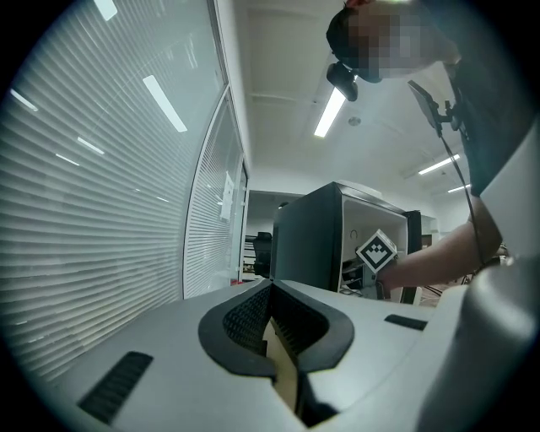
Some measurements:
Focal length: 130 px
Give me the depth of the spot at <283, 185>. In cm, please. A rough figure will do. 290
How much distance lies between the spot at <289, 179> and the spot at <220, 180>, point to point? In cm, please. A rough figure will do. 209
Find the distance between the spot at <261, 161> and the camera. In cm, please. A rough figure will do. 293
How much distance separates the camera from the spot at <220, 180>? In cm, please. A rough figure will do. 115
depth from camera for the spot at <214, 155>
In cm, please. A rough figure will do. 94
